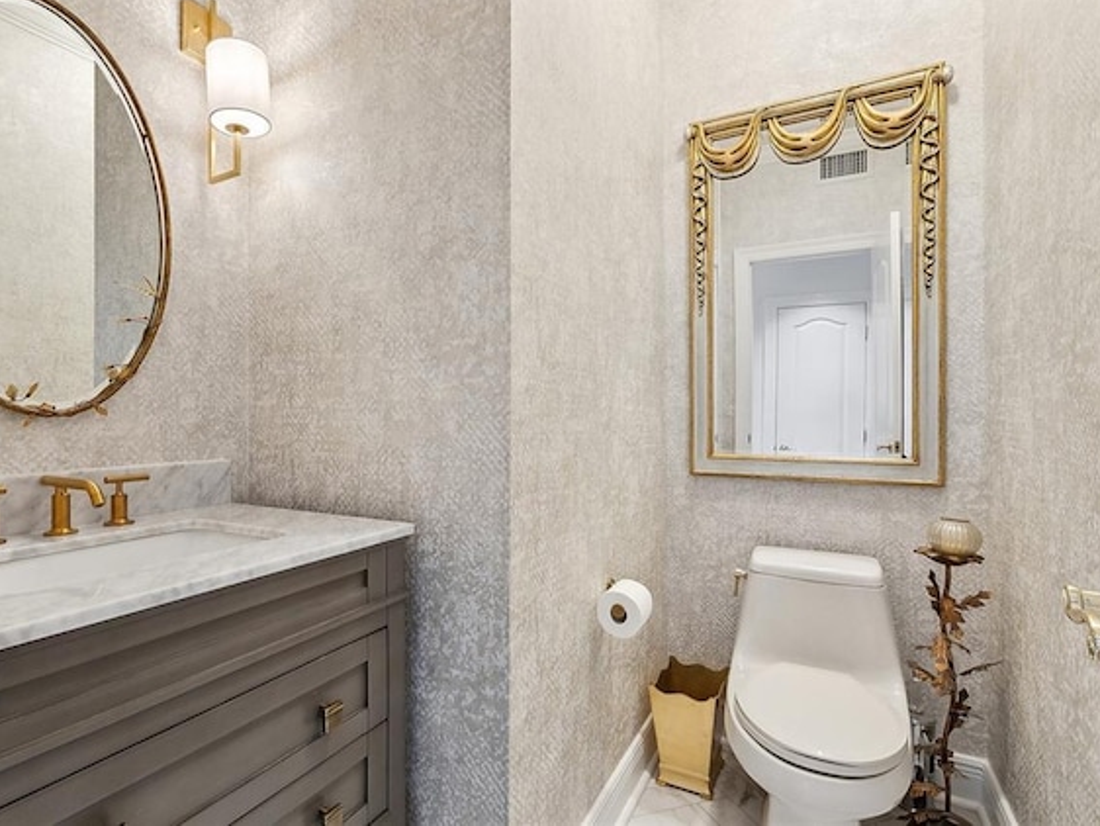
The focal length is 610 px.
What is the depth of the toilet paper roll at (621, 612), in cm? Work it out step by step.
Opposite edges: (624, 578), (624, 639)
True size ≈ 15.4 cm
Size in pixels = 639 − 578 = 61 px
Distance from the camera = focal length × true size / size in pixels = 610 × 15.4 / 61 = 154.0 cm
